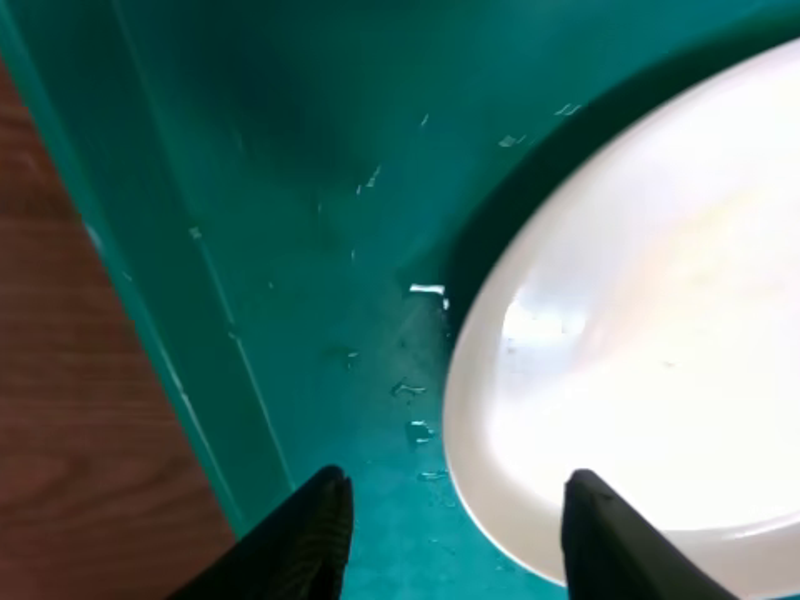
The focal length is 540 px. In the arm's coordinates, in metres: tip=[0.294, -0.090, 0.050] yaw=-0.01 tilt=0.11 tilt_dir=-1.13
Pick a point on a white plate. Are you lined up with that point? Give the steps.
White plate: at (722, 334)
Going straight down, the gripper lands at: (443, 317)
Error right in the image ≈ 0.071 m
Error up in the image ≈ 0.001 m
Image right, in the arm's axes = (cos(yaw), sin(yaw)) = (cos(-0.01), sin(-0.01)) = (1.000, -0.010)
Image up, in the arm's axes = (-sin(yaw), cos(yaw)) = (0.010, 1.000)
Move = error right · image right + error up · image up = 0.071 · (1.000, -0.010) + 0.001 · (0.010, 1.000) = (0.071, 0.000) m
Goal = tip + move = (0.294, -0.090) + (0.071, 0.000) = (0.365, -0.090) m
Distance to move = √(0.071² + 0.000²) = 0.071 m
Lined up (within 0.02 m)? 0.071 ≥ 0.02, so no
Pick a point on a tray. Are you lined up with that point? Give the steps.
Tray: at (270, 250)
Going straight down, the gripper lands at: (443, 317)
Error right in the image ≈ -0.041 m
Error up in the image ≈ 0.021 m
Image right, in the arm's axes = (cos(yaw), sin(yaw)) = (cos(-0.01), sin(-0.01)) = (1.000, -0.010)
Image up, in the arm's axes = (-sin(yaw), cos(yaw)) = (0.010, 1.000)
Move = error right · image right + error up · image up = -0.041 · (1.000, -0.010) + 0.021 · (0.010, 1.000) = (-0.041, 0.021) m
Goal = tip + move = (0.294, -0.090) + (-0.041, 0.021) = (0.253, -0.069) m
Distance to move = √((-0.041)² + 0.021²) = 0.046 m
Lined up (within 0.02 m)? 0.046 ≥ 0.02, so no
